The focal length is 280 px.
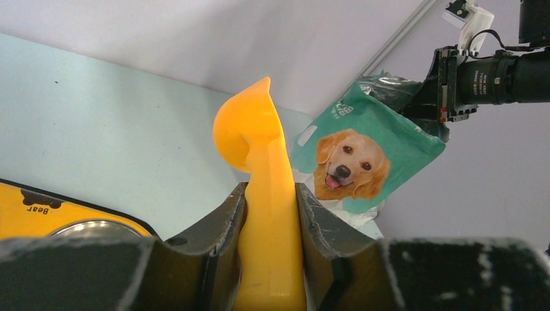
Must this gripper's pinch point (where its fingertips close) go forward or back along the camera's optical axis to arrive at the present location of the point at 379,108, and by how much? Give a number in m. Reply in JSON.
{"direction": "forward", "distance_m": 0.212}

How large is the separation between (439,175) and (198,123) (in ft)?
2.280

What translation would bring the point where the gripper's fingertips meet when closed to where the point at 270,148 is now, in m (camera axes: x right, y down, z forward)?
(-0.002, -0.023, 0.006)

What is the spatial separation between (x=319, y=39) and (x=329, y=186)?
0.598 m

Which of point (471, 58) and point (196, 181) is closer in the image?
point (471, 58)

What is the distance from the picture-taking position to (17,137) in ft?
1.388

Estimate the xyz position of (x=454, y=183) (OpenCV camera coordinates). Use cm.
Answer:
(50.1, 7.7, 78.0)

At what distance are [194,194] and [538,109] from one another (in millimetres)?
819

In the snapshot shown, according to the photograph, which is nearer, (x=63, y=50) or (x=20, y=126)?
(x=20, y=126)

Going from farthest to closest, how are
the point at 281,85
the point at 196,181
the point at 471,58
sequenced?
the point at 281,85
the point at 196,181
the point at 471,58

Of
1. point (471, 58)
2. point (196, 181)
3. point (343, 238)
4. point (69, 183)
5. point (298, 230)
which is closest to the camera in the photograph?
point (343, 238)

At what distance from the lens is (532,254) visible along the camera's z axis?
34mm

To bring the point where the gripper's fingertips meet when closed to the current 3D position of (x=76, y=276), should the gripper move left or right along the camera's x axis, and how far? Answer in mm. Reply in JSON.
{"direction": "left", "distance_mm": 21}

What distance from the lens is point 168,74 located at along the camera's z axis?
73.9 cm

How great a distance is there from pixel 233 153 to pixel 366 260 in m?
0.149

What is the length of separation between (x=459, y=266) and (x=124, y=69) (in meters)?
0.770

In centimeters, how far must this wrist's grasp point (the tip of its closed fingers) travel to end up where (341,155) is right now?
24.9

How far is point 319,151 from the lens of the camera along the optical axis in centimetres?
39.8

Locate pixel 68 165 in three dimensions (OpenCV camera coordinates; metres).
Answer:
(-0.332, 0.015, 0.439)

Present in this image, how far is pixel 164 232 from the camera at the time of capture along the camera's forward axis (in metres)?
0.459

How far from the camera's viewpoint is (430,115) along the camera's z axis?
1.316 feet

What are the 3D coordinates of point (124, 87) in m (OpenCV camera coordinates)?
(-0.343, -0.154, 0.622)

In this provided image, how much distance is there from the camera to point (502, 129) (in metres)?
0.711

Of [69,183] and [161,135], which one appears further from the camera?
[161,135]

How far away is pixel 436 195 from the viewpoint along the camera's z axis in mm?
811

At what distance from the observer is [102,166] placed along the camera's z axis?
0.471 metres

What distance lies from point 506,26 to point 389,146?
673 mm
